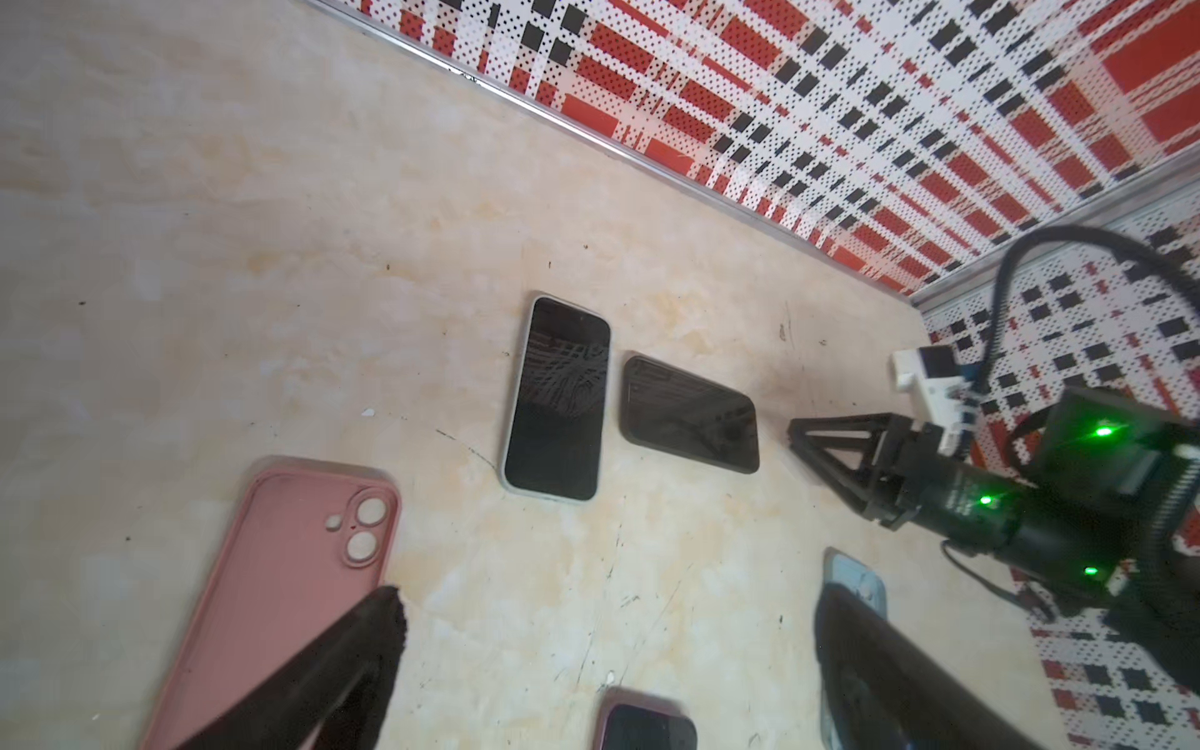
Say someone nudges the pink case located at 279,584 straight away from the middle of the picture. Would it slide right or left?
Left.
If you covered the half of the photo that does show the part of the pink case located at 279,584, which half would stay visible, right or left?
Right.
